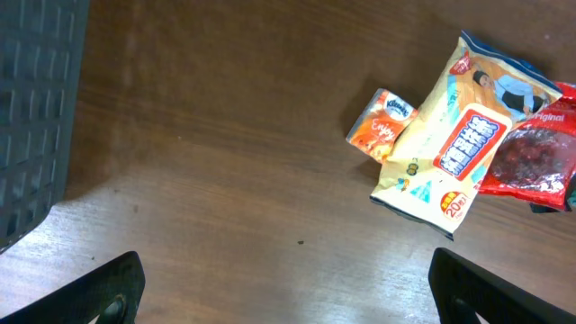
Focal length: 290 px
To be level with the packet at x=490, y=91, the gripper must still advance 9.7 in.
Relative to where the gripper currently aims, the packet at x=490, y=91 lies 8.6 in right and 0.1 in up.
